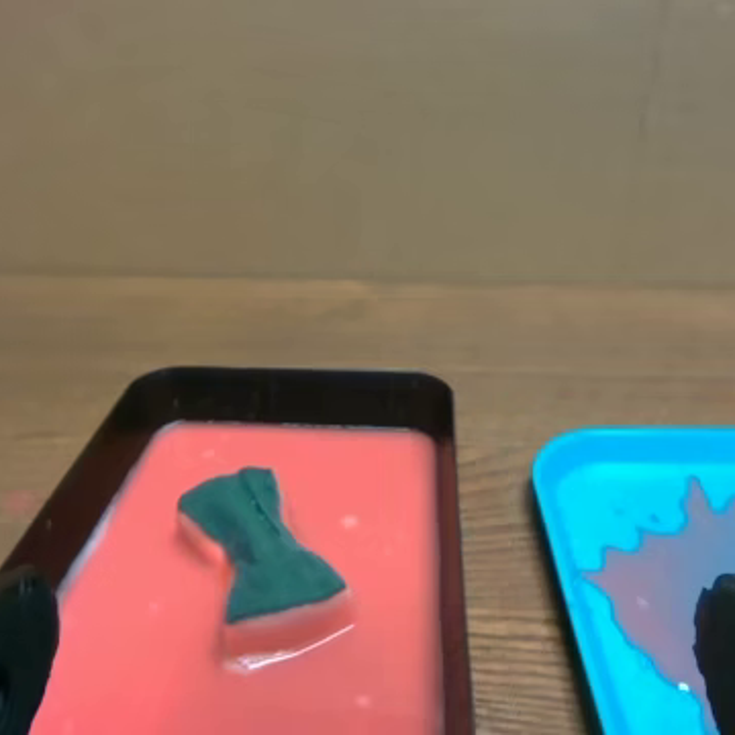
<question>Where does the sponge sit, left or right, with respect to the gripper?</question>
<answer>left</answer>
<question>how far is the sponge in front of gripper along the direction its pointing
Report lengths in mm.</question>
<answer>128 millimetres</answer>
